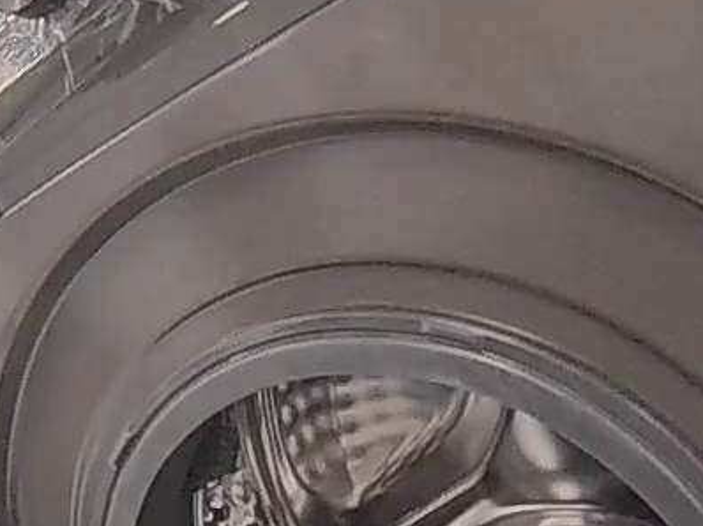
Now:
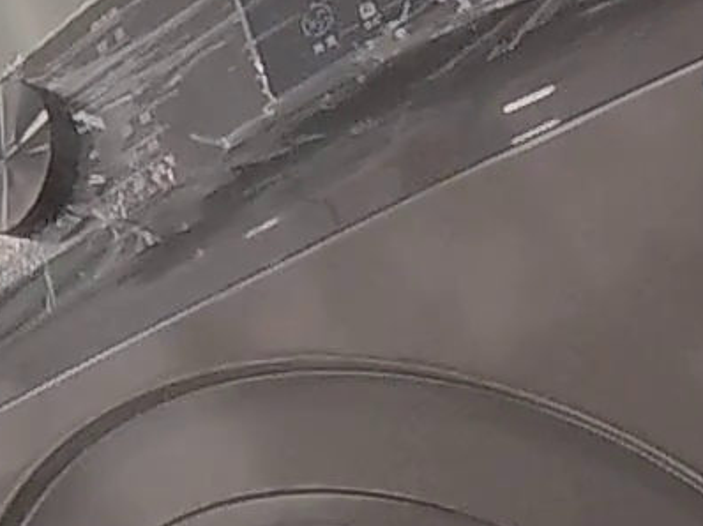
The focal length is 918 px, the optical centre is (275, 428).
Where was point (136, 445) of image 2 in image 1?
[159, 229]
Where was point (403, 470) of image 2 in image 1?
[434, 233]
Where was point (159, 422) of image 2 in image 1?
[182, 202]
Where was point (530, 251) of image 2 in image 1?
out of view
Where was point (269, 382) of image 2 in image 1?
[294, 148]
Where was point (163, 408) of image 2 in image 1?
[185, 186]
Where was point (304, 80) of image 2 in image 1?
out of view
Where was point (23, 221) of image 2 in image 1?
out of view
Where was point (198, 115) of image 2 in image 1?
out of view
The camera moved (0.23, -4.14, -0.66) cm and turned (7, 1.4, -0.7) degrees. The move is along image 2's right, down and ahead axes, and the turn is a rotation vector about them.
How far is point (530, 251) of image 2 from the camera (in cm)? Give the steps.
Match in image 1: out of view, so can't triangulate
Estimated depth ≈ 26.2 cm
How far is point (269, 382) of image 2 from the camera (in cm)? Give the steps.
Match in image 1: (294, 148)
Lens distortion: too large to triangulate
Estimated depth ≈ 32.2 cm
